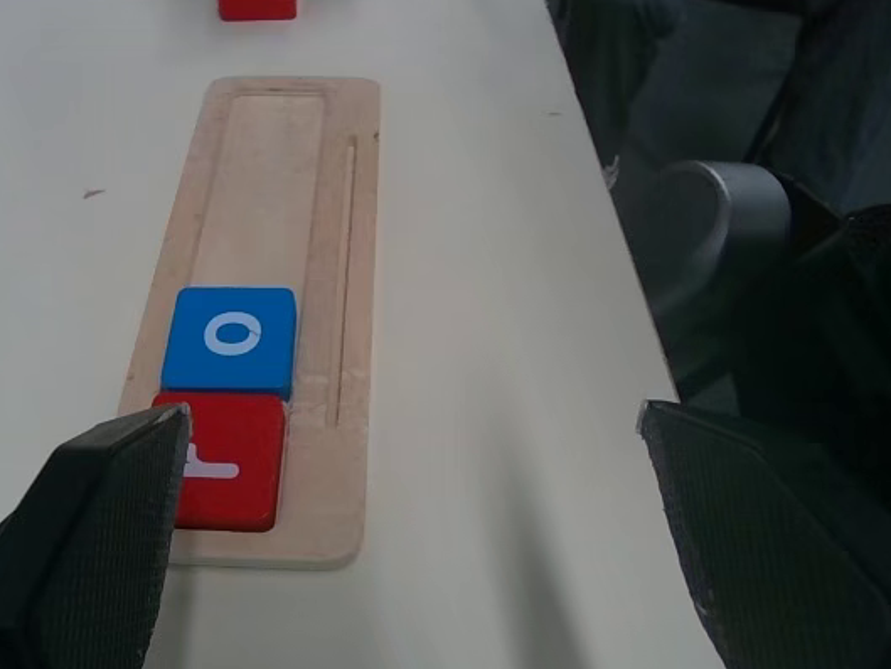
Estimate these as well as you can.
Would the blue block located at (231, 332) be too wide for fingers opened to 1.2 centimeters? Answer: Yes
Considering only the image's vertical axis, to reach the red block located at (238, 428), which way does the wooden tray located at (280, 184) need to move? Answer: Down
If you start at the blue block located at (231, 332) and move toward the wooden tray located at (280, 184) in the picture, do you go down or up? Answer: Up
